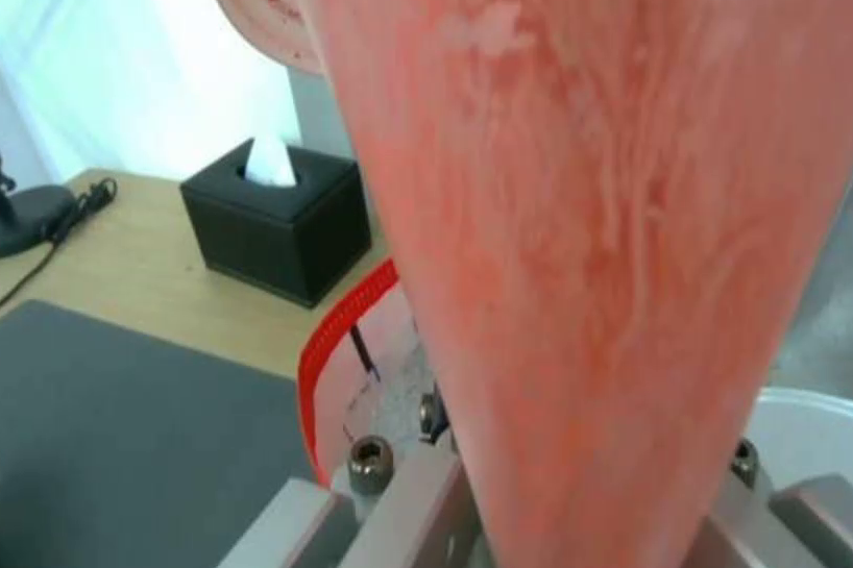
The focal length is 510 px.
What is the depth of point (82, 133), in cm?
95.1
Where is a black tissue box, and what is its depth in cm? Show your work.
Position in the image: (289, 241)
Edges: (190, 178), (367, 248)
Apparent span = √((367 − 190)² + (248 − 178)²) = 190 px
True span ≈ 23.0 cm
Depth = focal length × true span / apparent span = 510 × 23.0 / 190 = 61.7 cm
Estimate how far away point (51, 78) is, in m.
0.915
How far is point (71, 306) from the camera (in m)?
0.662
